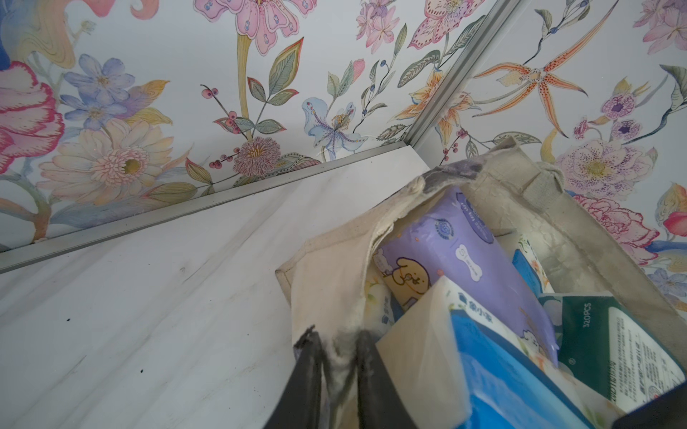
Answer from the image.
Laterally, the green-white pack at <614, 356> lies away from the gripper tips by 182 mm right.
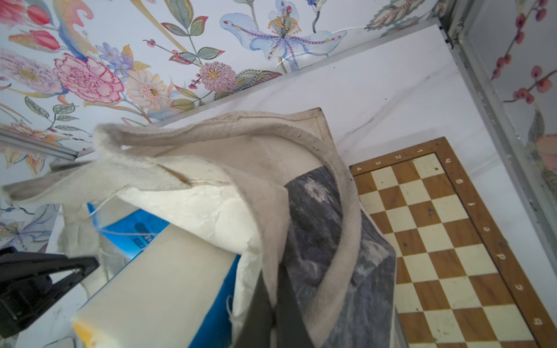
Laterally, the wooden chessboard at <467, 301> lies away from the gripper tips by 199 mm right.
